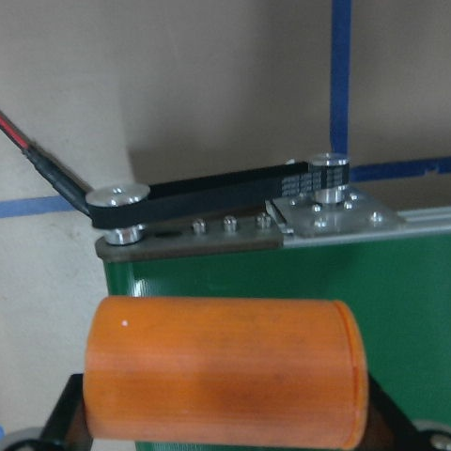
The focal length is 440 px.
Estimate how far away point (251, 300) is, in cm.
14.2
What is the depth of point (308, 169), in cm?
20.7
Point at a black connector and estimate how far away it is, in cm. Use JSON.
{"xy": [62, 183], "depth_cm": 24.3}
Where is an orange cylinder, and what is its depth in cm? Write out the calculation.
Position in the image: (185, 370)
Edges: (86, 368), (367, 375)
Span in the image = sqrt((367 - 86)^2 + (375 - 368)^2) = 281 px
True span ≈ 8.0 cm
Depth = focal length * true span / span in the image = 440 * 8.0 / 281 = 12.5 cm
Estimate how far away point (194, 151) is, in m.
0.243
